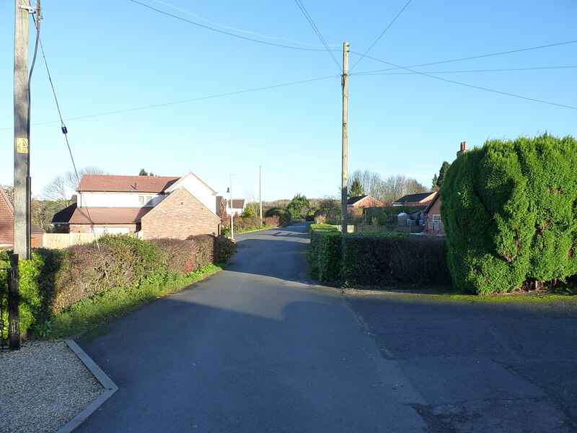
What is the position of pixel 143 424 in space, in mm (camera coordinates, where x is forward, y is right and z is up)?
(4336, -1459, -2100)

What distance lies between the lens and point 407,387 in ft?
17.1

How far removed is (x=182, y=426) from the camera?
14.1 ft

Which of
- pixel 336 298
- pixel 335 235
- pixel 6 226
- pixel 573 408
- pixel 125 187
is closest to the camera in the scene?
pixel 573 408

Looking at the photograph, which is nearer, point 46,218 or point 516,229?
point 516,229

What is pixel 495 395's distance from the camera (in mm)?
4883

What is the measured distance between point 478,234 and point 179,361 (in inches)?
291

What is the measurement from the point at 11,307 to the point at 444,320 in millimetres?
7546

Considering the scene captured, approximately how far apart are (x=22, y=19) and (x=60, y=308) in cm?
550

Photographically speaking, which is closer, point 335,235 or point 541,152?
point 541,152

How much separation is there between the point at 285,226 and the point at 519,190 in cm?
6883

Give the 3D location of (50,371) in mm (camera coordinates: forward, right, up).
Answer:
(5828, -3223, -2098)

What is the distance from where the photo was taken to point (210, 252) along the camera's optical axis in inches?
782

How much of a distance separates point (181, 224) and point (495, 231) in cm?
2787

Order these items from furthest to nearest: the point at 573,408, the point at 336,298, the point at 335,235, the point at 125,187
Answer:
the point at 125,187 → the point at 335,235 → the point at 336,298 → the point at 573,408

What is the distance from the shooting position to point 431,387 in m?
5.20

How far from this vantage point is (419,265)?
40.7ft

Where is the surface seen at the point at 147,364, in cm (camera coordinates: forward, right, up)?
(627, -206, -215)

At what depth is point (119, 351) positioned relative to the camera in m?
6.94

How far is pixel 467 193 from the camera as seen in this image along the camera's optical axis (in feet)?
33.8

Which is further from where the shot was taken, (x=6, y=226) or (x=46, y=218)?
(x=46, y=218)

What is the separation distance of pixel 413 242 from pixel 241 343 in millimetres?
6937

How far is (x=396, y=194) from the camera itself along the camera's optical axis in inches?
3118
